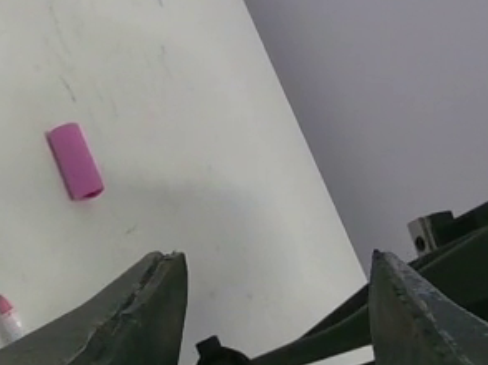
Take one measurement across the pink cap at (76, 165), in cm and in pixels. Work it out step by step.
True span ≈ 3.1 cm
Edges: (61, 125), (89, 197)
Span in the image = √((89 − 61)² + (197 − 125)²) = 77 px
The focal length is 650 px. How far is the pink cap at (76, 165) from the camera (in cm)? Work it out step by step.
Distance from the camera = focal length × true span / span in the image = 650 × 3.1 / 77 = 26.2 cm
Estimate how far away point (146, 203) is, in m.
0.30
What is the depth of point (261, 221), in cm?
40.6
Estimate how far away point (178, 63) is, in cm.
39.9
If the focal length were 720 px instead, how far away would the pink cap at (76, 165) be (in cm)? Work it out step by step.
Distance from the camera = focal length × true span / span in the image = 720 × 3.1 / 77 = 29.0 cm
